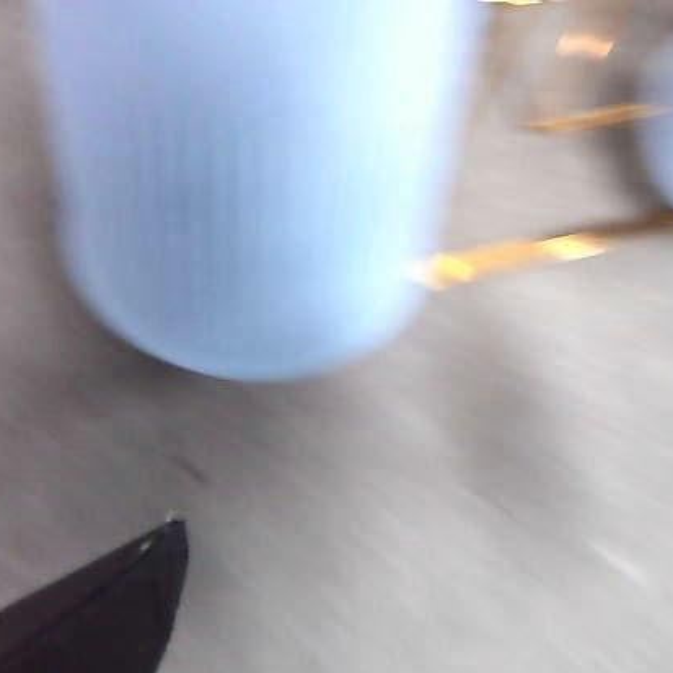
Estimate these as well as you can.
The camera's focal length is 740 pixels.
The Euclidean distance from the gripper fingertips to the light blue cup seen at [253, 150] is 74 mm.
